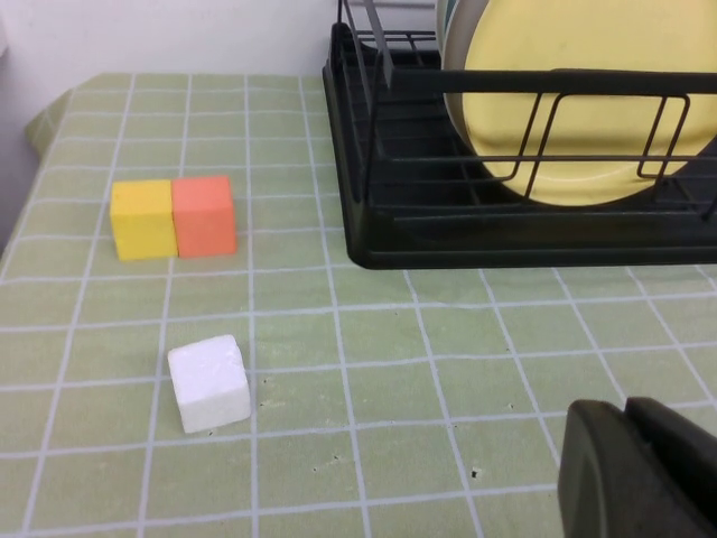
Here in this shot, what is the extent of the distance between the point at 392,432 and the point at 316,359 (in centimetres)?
6.6

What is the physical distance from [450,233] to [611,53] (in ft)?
0.547

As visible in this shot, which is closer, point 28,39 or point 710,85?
point 710,85

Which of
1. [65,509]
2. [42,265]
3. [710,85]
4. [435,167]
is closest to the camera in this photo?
[65,509]

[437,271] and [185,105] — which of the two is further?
[185,105]

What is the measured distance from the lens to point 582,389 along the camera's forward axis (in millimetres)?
390

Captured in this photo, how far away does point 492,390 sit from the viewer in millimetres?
386

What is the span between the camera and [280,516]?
0.321m

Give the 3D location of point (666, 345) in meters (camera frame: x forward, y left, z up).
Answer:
(0.422, -0.192, -0.042)

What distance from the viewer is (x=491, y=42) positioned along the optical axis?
1.472 ft

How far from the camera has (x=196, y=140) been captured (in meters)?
0.590

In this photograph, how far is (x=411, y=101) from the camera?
0.625 metres

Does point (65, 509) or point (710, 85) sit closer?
point (65, 509)

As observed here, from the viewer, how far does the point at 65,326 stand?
41.0 cm

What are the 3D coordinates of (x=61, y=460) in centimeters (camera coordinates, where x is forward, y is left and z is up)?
(34.1, 14.7, -9.1)

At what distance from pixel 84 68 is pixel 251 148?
0.214m

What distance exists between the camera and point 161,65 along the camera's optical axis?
0.678 metres

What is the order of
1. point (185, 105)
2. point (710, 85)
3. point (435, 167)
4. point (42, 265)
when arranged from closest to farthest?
point (710, 85) < point (42, 265) < point (435, 167) < point (185, 105)

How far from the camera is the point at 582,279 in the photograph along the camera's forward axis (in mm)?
468

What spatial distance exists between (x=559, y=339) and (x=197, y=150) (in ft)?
1.105

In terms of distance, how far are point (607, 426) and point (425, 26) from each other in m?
0.700

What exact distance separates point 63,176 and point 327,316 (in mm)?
259

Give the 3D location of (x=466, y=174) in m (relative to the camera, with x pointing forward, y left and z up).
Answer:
(0.510, -0.084, 0.079)
